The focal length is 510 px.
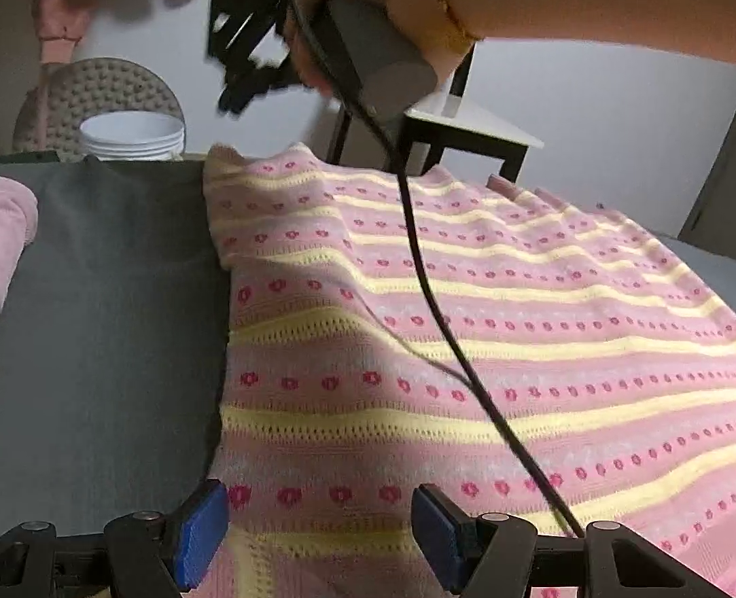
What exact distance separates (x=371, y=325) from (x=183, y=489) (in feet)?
0.358

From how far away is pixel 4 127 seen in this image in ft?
3.692

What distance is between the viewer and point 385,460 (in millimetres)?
178

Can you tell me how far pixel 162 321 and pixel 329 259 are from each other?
0.087 meters

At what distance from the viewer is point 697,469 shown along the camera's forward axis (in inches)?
9.07

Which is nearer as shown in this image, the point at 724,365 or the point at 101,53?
the point at 724,365

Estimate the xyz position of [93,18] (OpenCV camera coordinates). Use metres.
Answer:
(-0.708, -0.798, 1.126)

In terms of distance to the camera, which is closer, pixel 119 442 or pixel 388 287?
pixel 119 442

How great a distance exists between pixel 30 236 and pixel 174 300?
9.5 centimetres

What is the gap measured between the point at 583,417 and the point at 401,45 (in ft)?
0.622

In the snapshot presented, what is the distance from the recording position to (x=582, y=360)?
0.913 feet

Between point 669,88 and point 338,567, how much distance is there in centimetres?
239.6

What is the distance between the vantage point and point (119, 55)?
1.220m

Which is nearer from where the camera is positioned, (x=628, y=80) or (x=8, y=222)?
(x=8, y=222)

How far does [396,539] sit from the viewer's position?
153mm

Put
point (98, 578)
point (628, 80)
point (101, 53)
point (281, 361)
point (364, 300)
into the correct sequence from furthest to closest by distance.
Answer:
point (628, 80) > point (101, 53) > point (364, 300) > point (281, 361) > point (98, 578)

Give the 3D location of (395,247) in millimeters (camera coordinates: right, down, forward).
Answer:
(17, -32, 317)

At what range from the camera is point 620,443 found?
0.229 m

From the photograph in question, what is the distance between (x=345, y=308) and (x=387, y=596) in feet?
0.405

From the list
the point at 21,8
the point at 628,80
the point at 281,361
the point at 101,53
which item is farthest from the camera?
the point at 628,80

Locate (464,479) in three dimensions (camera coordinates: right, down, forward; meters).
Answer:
(0.037, 0.066, 0.183)

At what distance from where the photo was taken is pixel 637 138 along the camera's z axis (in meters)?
1.971

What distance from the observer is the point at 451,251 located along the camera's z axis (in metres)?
0.334
